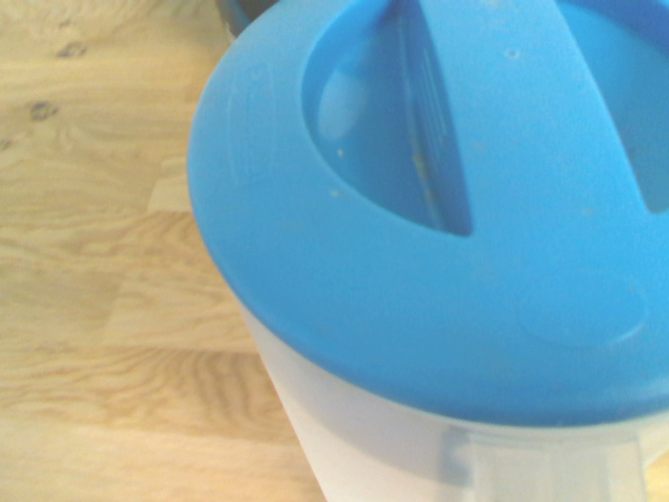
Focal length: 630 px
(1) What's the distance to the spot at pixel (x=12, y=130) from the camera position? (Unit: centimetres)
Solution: 50.8
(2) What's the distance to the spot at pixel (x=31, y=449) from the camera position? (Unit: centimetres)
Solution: 36.6
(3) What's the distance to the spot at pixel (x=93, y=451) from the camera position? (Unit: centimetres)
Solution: 36.1
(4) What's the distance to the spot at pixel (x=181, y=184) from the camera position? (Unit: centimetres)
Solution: 46.0
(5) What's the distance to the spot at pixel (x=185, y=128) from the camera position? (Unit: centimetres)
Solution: 48.9
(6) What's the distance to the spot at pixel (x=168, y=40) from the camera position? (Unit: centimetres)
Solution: 54.3
